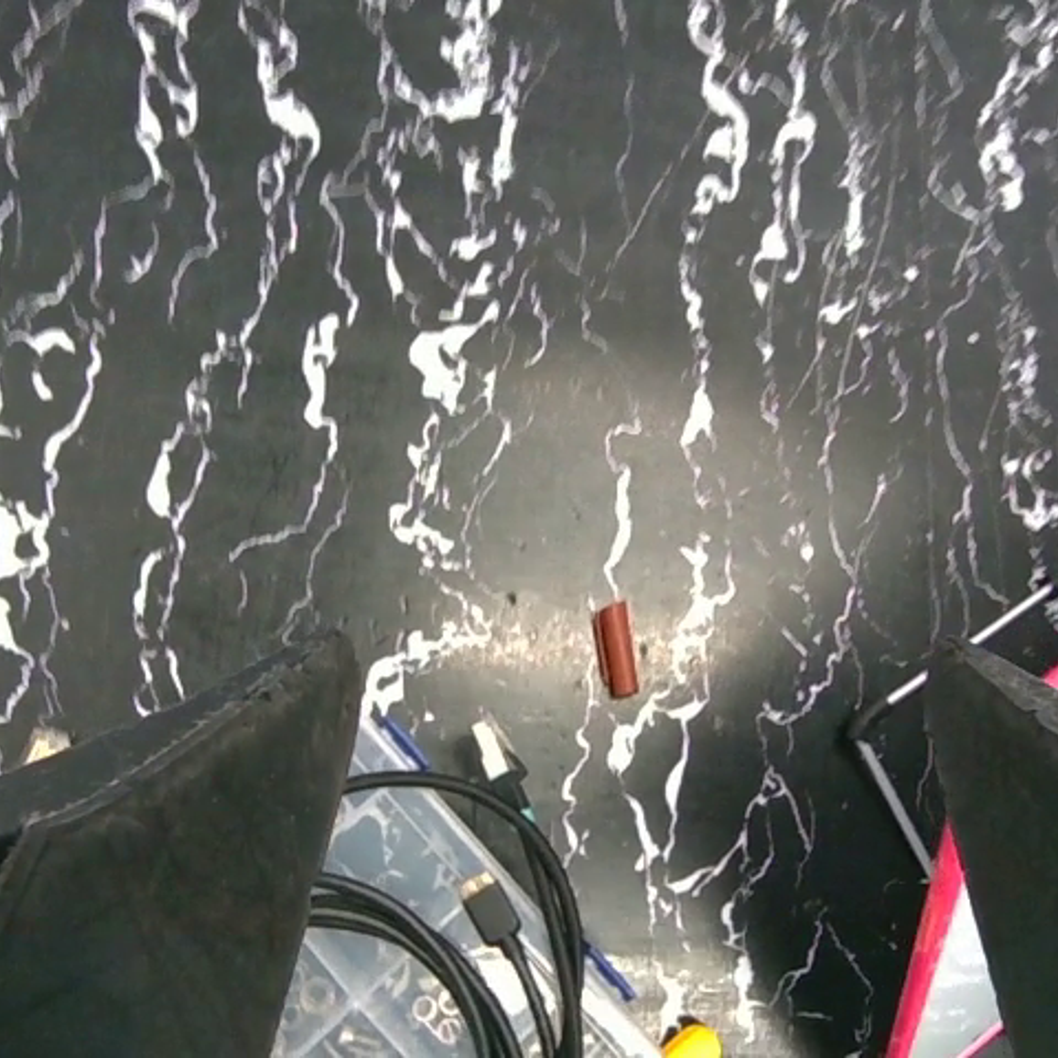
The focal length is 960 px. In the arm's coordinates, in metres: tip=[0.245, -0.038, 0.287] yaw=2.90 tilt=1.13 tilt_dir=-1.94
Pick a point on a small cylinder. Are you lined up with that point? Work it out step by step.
Small cylinder: pixel (613, 644)
Going straight down, the gripper lands at: (485, 721)
Gap right in the image ≈ 0.058 m
Gap up in the image ≈ 0.036 m
Image right, in the arm's axes = (cos(yaw), sin(yaw)) = (cos(2.90), sin(2.90)) = (-0.971, 0.239)
Image up, in the arm's axes = (-sin(yaw), cos(yaw)) = (-0.239, -0.971)
Move = gap right · image right + gap up · image up = 0.058 · (-0.971, 0.239) + 0.036 · (-0.239, -0.971) = (-0.065, -0.021) m
Target = tip + move = (0.245, -0.038) + (-0.065, -0.021) = (0.180, -0.059) m
Distance to move = √((-0.065)² + (-0.021)²) = 0.068 m
Lined up (within 0.02 m)? 0.068 ≥ 0.02, so no
